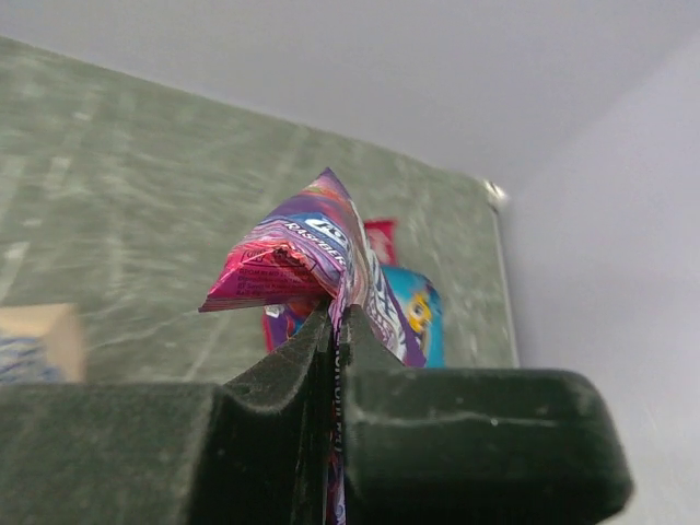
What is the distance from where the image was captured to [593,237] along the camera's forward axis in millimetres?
567

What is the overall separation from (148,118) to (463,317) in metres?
0.500

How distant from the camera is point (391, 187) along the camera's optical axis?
66.4 cm

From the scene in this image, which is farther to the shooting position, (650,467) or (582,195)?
(582,195)

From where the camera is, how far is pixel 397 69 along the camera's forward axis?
0.564 metres

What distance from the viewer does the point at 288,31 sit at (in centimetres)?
52.3

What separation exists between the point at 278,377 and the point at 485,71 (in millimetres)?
576

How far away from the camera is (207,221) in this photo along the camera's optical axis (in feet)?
1.716

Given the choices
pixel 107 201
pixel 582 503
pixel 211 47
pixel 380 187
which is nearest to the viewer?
pixel 582 503

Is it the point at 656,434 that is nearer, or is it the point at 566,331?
the point at 656,434

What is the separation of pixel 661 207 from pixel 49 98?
29.00 inches

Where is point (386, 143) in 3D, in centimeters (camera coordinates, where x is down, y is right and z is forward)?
(-18.4, 4.5, 68.4)

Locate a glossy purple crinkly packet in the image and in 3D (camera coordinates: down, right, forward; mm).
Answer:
(318, 252), at (-2, -12, 131)

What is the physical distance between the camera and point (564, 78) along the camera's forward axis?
1.833 feet

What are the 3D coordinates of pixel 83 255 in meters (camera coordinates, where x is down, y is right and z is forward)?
(-0.004, -0.291, 0.452)

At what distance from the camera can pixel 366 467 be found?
0.098 ft

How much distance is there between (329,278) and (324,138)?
56.1cm

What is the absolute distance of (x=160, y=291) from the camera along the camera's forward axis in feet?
1.524
